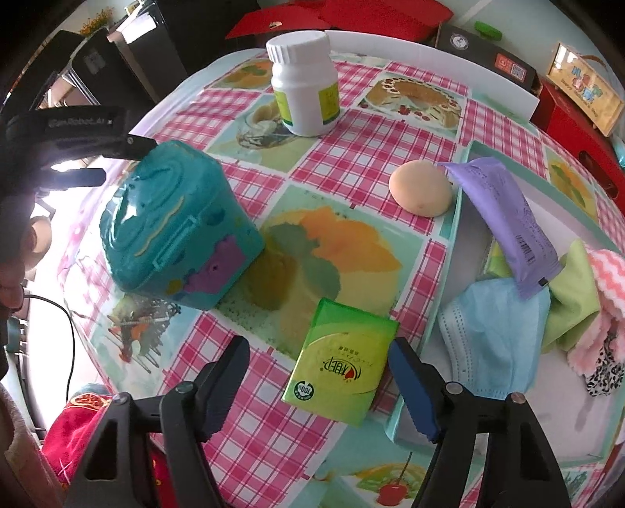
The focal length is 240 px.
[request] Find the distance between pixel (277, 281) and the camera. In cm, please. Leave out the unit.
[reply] 16.1
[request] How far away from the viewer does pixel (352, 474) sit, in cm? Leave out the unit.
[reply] 11.3
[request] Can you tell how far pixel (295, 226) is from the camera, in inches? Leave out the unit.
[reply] 6.8
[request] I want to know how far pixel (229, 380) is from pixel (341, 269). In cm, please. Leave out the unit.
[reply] 10.1
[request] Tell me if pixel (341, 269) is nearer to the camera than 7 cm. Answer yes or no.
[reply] No
